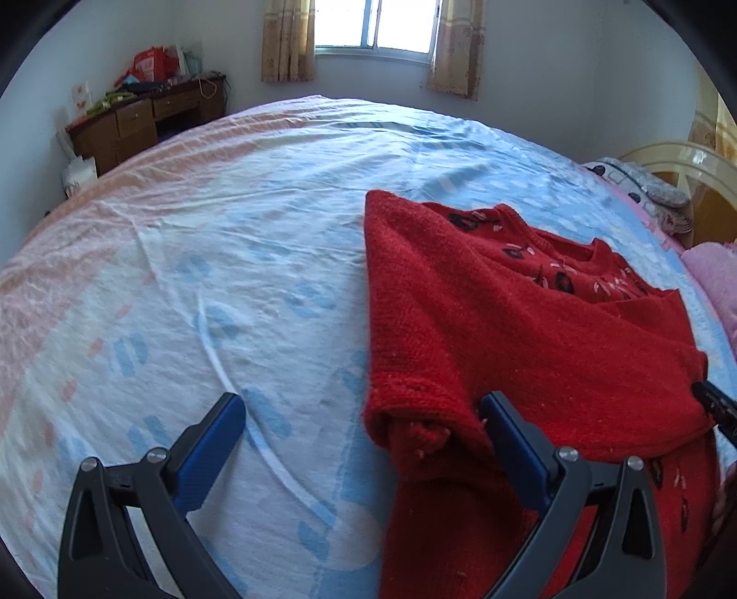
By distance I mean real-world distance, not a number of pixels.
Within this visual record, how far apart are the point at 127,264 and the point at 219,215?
0.090 metres

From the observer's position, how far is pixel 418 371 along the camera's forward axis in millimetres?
90

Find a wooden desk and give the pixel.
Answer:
(148, 120)

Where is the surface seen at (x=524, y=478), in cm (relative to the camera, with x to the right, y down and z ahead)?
(4.9, 4.9, 6.3)

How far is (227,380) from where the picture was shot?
0.115 meters

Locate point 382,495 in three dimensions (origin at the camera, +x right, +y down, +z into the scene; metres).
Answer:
(0.008, 0.067, 0.089)

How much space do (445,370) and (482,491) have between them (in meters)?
0.049

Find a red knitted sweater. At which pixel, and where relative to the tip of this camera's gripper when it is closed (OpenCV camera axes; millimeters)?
(506, 322), offset (72, -31, -7)

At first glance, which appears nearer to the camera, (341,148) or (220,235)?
(220,235)

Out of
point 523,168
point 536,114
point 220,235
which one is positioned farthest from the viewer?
point 536,114

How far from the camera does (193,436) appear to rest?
0.074 m

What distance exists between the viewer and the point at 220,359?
0.122 m

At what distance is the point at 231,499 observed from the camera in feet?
0.268

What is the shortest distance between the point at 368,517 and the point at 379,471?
0.063 ft

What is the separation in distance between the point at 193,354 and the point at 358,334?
8.4cm

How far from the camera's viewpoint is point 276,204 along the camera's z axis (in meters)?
0.227

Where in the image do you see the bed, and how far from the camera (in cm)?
(231, 258), 17.2 cm

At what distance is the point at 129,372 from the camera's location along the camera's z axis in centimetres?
10.7

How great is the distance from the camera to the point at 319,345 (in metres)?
0.133

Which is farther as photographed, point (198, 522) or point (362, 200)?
point (362, 200)
